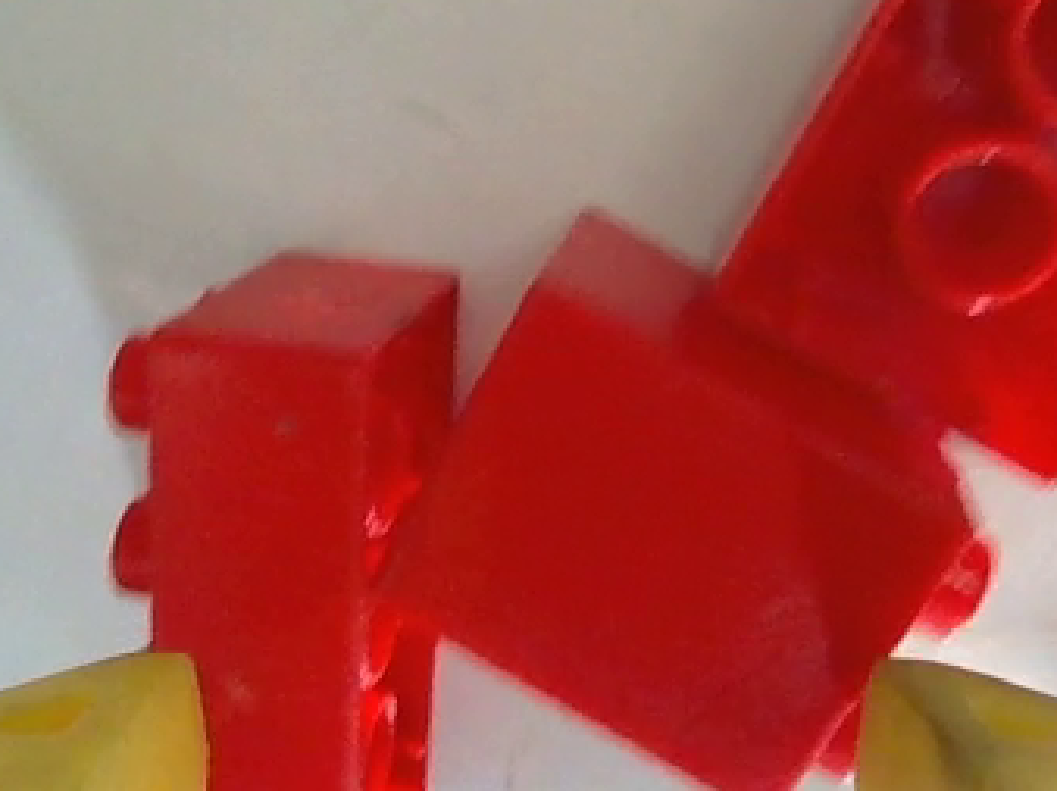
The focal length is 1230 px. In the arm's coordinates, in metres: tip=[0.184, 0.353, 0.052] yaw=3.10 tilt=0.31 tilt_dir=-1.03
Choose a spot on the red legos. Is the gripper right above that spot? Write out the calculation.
Red legos: pixel (680, 514)
Spot straight below the gripper: (552, 657)
Offset right in the picture ≈ 0.010 m
Offset up in the picture ≈ 0.014 m
Picture right, in the arm's axes = (cos(yaw), sin(yaw)) = (cos(3.10), sin(3.10)) = (-0.999, 0.042)
Picture up, in the arm's axes = (-sin(yaw), cos(yaw)) = (-0.042, -0.999)
Move = offset right · picture right + offset up · picture up = 0.010 · (-0.999, 0.042) + 0.014 · (-0.042, -0.999) = (-0.011, -0.014) m
Goal = tip + move = (0.184, 0.353) + (-0.011, -0.014) = (0.173, 0.339) m
Length of the move = √((-0.011)² + (-0.014)²) = 0.018 m
Lined up (within 0.02 m)? 0.018 < 0.02, so yes
